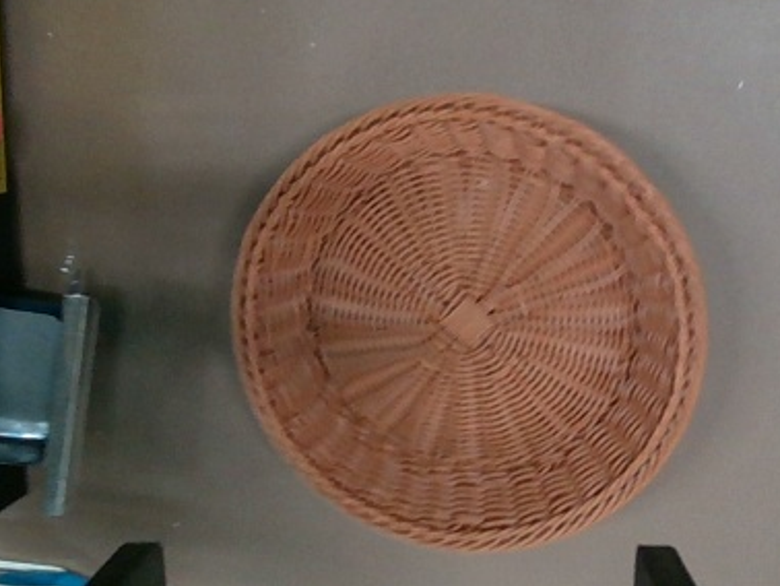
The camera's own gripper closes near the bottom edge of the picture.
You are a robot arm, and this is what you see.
Prompt: Gripper pointing at the basket @ (465, 318) with under 1.2cm of offset from its axis? (yes/no)
Response: No

Prompt: How far does the hand have to reach forward to get level with the basket @ (465, 318)?
Response: 36.4cm

